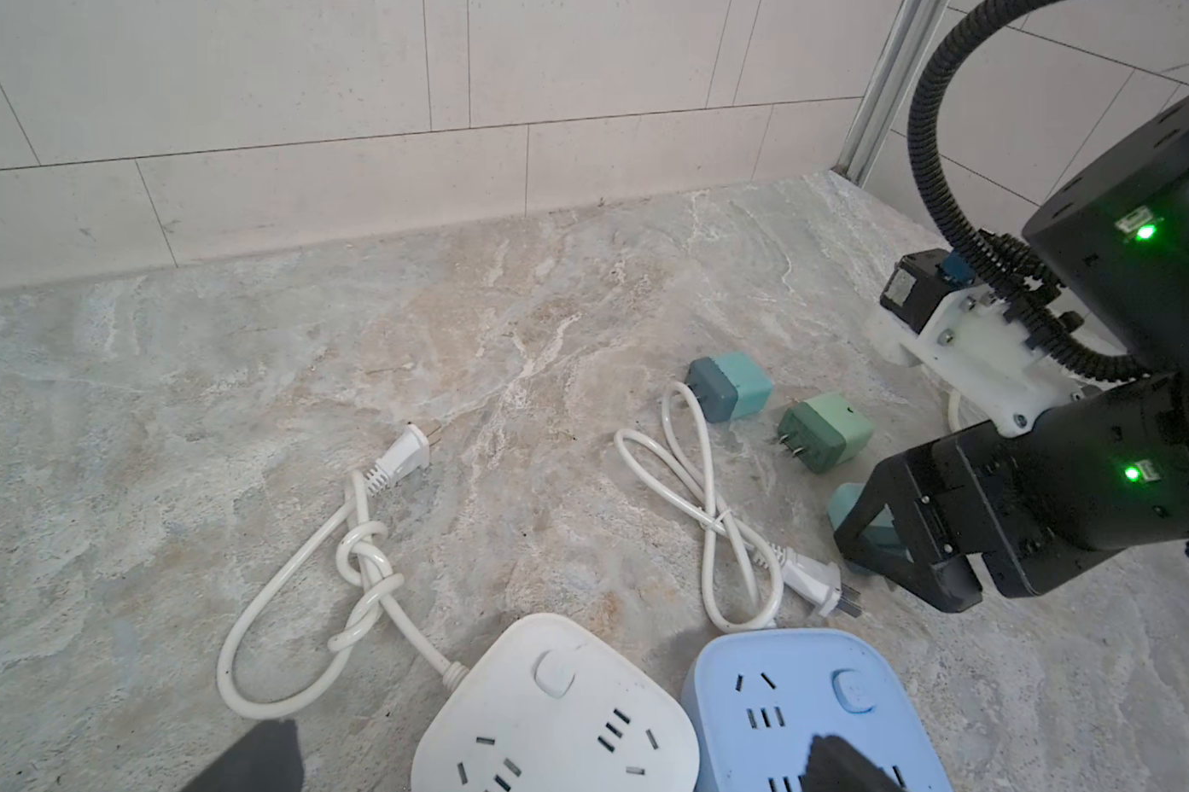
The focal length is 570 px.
> Verify: width of the blue cube socket near (730, 382) > 20 millimetres?
Yes.
> If I'm looking through this camera, how far away is the white power strip near (554, 774)? Use millimetres.
222 millimetres.
